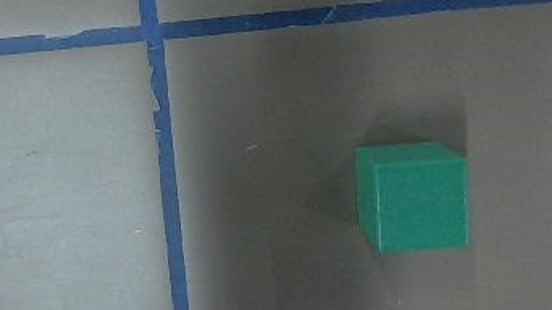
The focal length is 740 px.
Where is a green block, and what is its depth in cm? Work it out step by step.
Location: (412, 186)
Endpoints: (410, 145), (414, 250)
Apparent size = sqrt((414 - 410)**2 + (250 - 145)**2) = 105 px
Real size ~ 5.9 cm
Distance from the camera = focal length * real size / apparent size = 740 * 5.9 / 105 = 41.6 cm
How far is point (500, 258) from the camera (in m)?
0.451
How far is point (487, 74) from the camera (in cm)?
43.4
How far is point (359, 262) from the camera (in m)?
0.453
